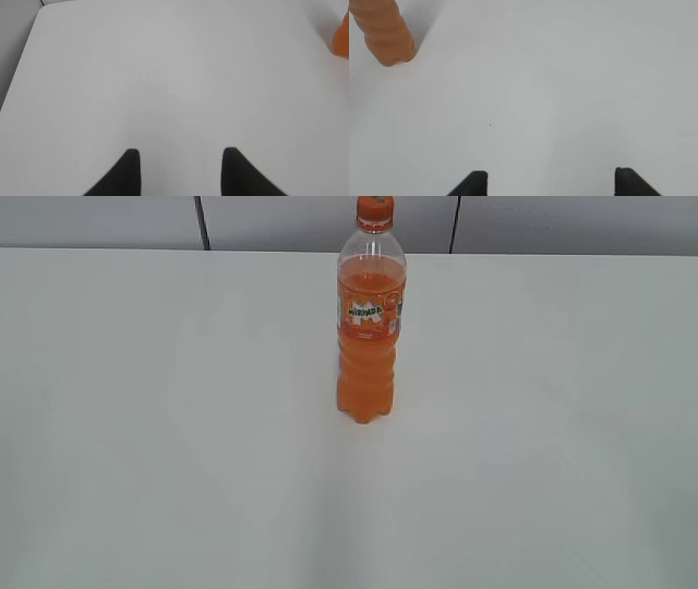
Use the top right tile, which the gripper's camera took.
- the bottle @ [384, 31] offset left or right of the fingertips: left 21 centimetres
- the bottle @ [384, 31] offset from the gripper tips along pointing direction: 34 centimetres
